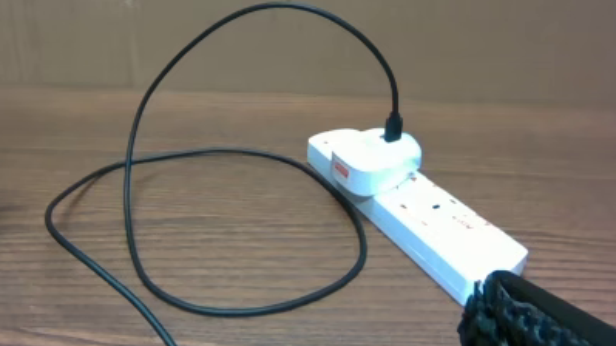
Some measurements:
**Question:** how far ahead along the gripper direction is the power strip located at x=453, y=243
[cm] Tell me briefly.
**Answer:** About 20.2 centimetres along the axis.

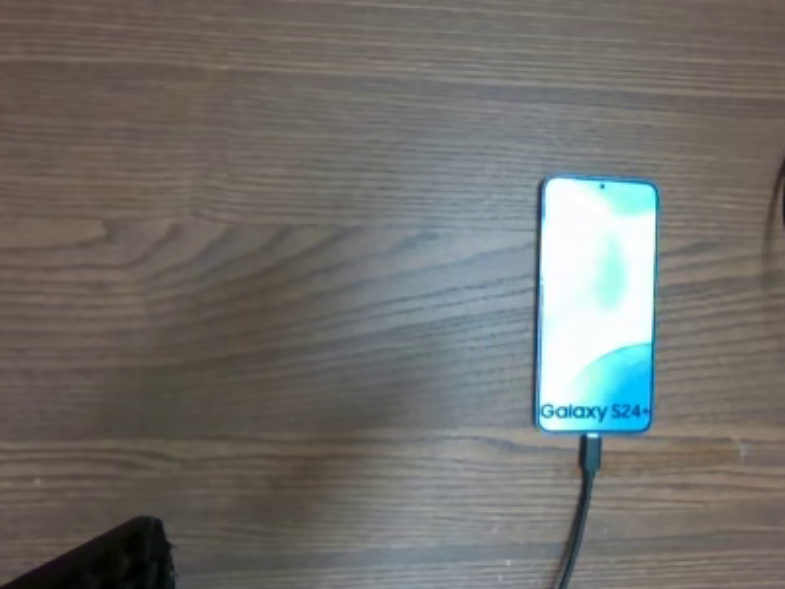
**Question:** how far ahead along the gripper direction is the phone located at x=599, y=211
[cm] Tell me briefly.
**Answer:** About 31.5 centimetres along the axis.

